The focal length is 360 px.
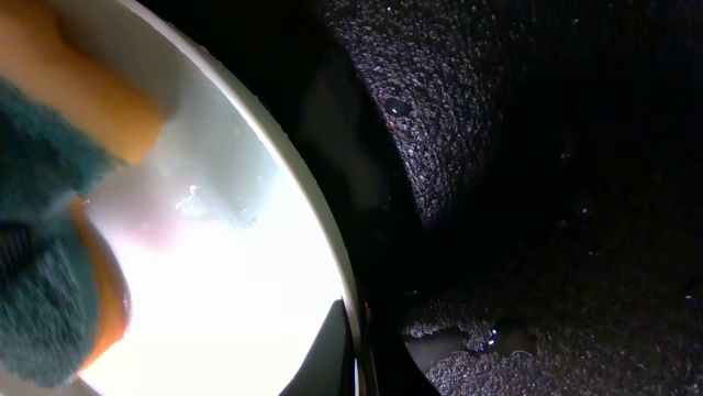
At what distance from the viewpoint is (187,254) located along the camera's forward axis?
0.382 feet

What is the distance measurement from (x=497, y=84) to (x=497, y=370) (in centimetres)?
7.4

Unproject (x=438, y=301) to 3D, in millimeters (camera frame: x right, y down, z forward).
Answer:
(24, 27, 93)

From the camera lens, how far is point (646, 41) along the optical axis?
0.202ft

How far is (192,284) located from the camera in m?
0.120

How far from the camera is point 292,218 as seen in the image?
97mm

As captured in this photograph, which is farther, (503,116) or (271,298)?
(271,298)

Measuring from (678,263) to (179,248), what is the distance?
0.429 ft

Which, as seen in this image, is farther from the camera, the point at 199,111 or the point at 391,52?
the point at 199,111

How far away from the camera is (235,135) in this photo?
0.311 feet

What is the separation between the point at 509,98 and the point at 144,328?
0.145 meters

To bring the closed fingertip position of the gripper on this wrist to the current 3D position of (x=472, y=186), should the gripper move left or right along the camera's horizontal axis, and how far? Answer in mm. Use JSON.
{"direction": "right", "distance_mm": 28}

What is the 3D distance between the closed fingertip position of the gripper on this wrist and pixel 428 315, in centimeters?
2.2

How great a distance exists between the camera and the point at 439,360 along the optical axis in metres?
0.099

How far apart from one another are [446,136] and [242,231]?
0.212 ft

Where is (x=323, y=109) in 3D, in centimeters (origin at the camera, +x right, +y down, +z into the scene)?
(-0.6, -2.0, 8.3)

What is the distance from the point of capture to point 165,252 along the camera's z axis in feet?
0.392

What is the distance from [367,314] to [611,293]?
0.055 metres

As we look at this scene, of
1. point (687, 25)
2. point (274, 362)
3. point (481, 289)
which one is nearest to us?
point (687, 25)

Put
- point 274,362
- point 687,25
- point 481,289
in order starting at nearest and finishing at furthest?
point 687,25
point 481,289
point 274,362

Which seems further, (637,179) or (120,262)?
(120,262)

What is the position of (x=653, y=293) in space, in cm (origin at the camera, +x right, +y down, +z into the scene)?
(6.6, 2.1, 7.6)

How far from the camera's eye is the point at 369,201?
0.088 meters

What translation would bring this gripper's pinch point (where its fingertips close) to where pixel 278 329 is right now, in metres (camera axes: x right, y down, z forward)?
(-0.022, 0.007, 0.016)

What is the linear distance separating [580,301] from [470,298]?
24 mm

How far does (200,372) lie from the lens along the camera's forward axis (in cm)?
12.8

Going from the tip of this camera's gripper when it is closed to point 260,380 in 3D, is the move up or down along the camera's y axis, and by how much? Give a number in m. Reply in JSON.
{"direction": "down", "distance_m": 0.027}
